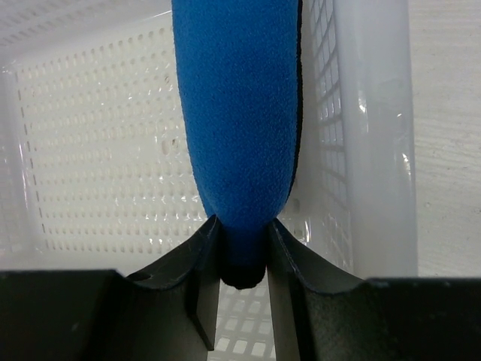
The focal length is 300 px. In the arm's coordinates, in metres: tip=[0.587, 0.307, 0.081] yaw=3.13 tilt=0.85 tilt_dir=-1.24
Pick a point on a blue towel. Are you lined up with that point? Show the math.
Blue towel: at (237, 113)
Where the gripper would land if lowered vertically: (243, 220)
Error right in the image: about 0.004 m
Error up in the image: about 0.051 m
Image right, in the arm's axes = (cos(yaw), sin(yaw)) = (cos(3.13), sin(3.13)) = (-1.000, 0.012)
Image up, in the arm's axes = (-sin(yaw), cos(yaw)) = (-0.012, -1.000)
Move = error right * image right + error up * image up = 0.004 * (-1.000, 0.012) + 0.051 * (-0.012, -1.000) = (-0.005, -0.051) m
Target = tip + move = (0.587, 0.307) + (-0.005, -0.051) = (0.582, 0.256) m
Distance to move = sqrt((-0.005)^2 + (-0.051)^2) = 0.051 m
Lined up (within 0.02 m)? 0.051 >= 0.02, so no
